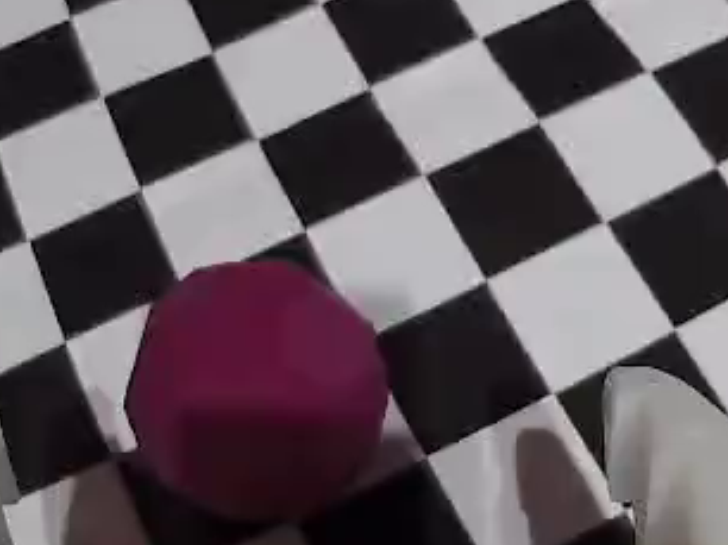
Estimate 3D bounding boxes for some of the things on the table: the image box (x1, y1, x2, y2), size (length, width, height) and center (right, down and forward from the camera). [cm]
magenta faceted ball: [126, 262, 388, 521], [3.1, 3.0, 2.9], [-1.3, 1.9, 17.0] cm

